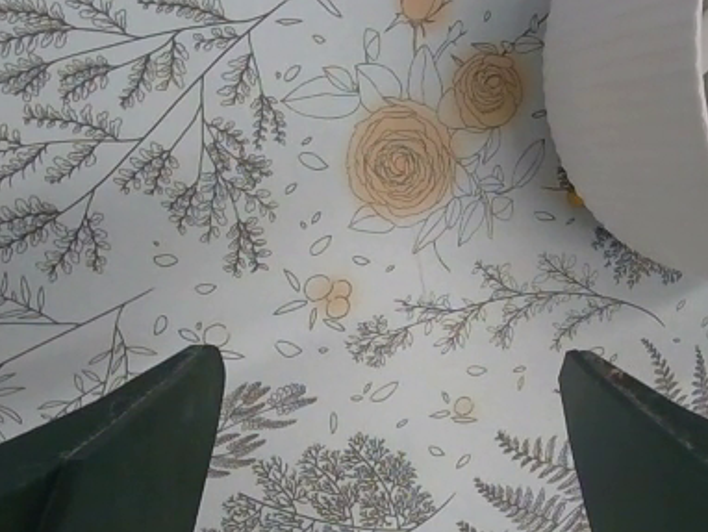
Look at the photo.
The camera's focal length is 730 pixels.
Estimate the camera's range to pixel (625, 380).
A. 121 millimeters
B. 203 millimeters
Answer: A
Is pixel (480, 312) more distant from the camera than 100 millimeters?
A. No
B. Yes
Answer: B
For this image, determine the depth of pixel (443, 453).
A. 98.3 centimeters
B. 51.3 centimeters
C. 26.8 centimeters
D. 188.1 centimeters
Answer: C
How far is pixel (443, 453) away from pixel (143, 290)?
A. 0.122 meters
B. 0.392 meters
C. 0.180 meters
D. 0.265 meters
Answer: A
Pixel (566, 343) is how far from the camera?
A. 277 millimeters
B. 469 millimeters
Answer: A
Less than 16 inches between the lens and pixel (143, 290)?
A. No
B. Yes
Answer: B
